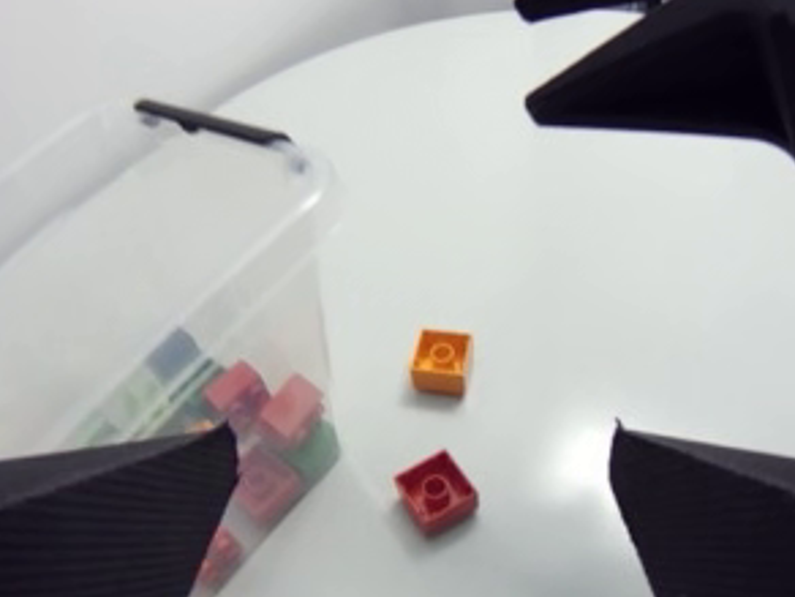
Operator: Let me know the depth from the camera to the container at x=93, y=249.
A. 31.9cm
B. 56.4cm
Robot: A
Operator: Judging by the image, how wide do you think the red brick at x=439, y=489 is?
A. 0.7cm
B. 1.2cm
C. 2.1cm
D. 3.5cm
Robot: D
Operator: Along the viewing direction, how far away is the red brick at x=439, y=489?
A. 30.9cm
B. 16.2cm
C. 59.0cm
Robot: A
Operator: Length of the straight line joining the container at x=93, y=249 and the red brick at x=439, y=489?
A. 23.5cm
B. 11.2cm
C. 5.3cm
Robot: A
